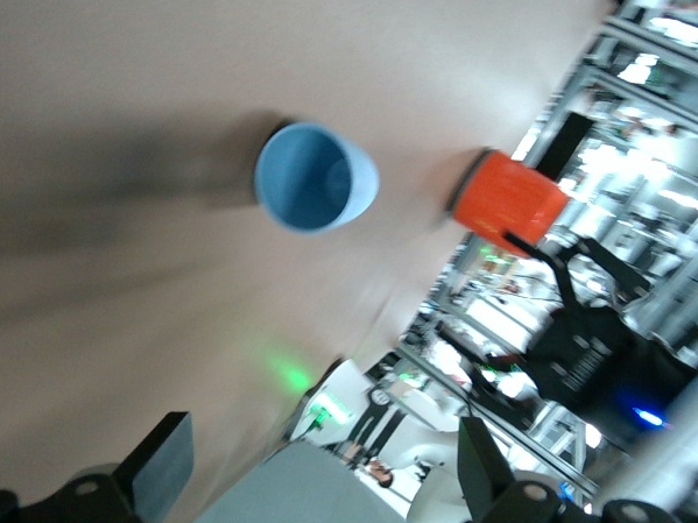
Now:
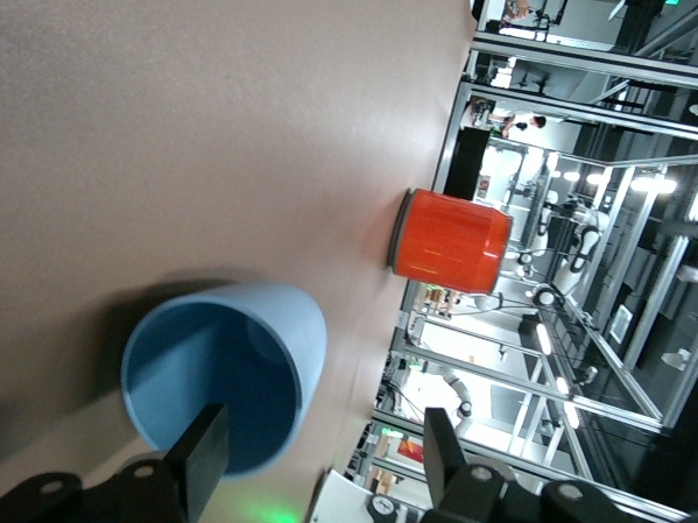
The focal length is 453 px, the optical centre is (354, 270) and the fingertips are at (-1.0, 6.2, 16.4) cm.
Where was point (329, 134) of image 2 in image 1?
[420, 69]
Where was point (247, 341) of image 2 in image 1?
[322, 185]
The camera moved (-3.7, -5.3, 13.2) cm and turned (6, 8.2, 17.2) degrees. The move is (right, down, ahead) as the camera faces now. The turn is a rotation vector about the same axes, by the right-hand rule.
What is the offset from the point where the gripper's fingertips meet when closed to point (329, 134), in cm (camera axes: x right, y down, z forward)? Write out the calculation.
In image 1: (420, 69)
Lens distortion: small
Corrected for the turn = (420, 69) rotated by (-6, -8.2, -17.2) degrees = (302, 123)
Disparity in x = 302 - 329 = -27 px
Pixels from centre = 302 - 354 = -52 px
Depth = (focal length * move right - pixels from centre * move ahead) / disparity = (453 * (-3.7) - (-52) * 13.2) / (-27) = (-1676.1 - (-686.4)) / (-27) = -989.7 / (-27) = 36.7 cm
Right of the camera = (x - centre x) * depth / focal length = (329 - 354) * 36.7 / 453 = -2.0 cm
Down from the camera = (y - centre y) * depth / focal length = (134 - 270) * 36.7 / 453 = -11.0 cm
Offset = (right, down, depth) - fingertips = (-2.0, -11.0, 36.7) - (-1.0, 6.2, 16.4) = (-1.0, -17.2, 20.3) cm
If I closed now, would that point be between the fingertips? no
